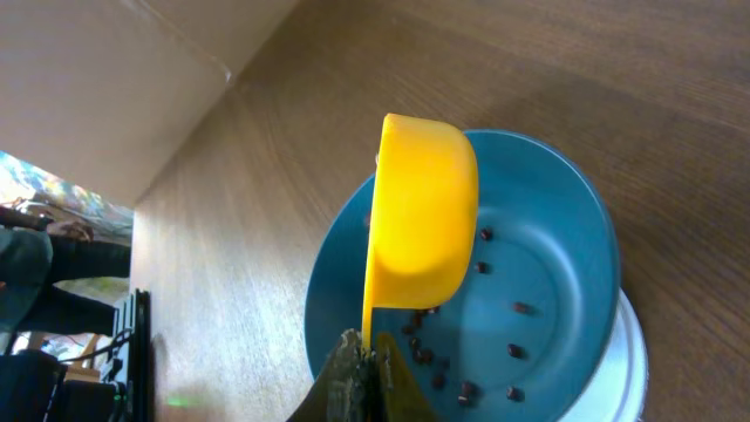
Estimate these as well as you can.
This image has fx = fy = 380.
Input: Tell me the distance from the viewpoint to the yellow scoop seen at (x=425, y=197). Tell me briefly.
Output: About 10 centimetres.
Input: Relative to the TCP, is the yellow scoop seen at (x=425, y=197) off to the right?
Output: Yes.
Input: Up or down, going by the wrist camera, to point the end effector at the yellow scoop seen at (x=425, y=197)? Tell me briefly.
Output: Up from the camera's view.
